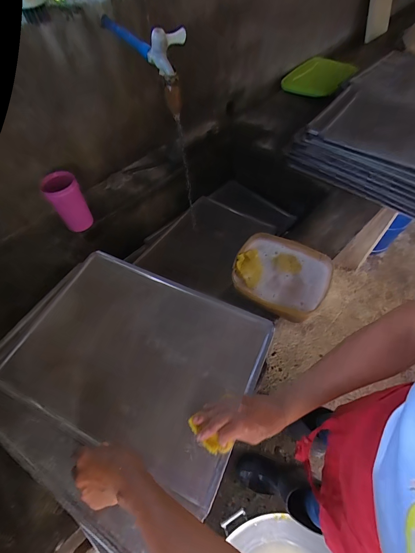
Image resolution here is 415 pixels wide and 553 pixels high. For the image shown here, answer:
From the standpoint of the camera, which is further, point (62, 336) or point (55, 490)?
point (62, 336)

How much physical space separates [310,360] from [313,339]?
100mm

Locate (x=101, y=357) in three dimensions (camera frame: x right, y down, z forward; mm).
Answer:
(-204, 156, 522)

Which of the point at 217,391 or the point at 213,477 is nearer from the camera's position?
the point at 213,477

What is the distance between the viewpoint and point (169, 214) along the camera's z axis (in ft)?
3.161

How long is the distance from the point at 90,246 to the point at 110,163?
287 mm

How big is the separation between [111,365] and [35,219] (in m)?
0.500

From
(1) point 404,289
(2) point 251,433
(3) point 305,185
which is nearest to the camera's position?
(2) point 251,433

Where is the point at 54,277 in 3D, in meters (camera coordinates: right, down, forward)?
(-0.379, 0.003, 0.671)

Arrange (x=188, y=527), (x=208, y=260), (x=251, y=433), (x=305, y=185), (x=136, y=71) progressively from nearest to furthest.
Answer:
(x=188, y=527)
(x=251, y=433)
(x=136, y=71)
(x=305, y=185)
(x=208, y=260)

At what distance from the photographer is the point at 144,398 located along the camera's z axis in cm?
48.2

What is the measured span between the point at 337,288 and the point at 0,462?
1.414 m

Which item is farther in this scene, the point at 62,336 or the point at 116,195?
the point at 116,195

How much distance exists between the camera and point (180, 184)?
35.13 inches

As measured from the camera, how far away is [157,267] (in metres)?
0.998

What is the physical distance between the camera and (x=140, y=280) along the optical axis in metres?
0.596

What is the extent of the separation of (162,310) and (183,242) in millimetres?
431

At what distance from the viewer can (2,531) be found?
0.396 m

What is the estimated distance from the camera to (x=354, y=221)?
758 millimetres

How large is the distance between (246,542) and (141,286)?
3.012 feet

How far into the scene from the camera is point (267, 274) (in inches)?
23.89

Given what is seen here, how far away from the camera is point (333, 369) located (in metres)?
0.392

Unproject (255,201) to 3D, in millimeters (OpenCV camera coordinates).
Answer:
(174, -270, 975)
